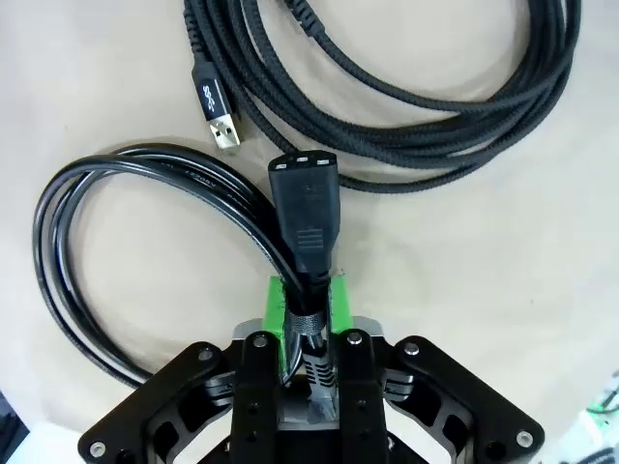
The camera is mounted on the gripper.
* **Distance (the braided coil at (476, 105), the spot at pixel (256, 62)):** 8.2 cm
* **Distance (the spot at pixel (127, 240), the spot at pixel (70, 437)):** 25.8 cm
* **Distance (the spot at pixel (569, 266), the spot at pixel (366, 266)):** 11.9 cm
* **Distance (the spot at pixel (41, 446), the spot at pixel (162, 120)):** 37.2 cm
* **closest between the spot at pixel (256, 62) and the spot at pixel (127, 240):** The spot at pixel (256, 62)
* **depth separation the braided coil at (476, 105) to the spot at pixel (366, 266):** 4.4 cm
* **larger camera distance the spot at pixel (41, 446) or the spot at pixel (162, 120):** The spot at pixel (41, 446)
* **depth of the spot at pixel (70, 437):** 24.4 cm
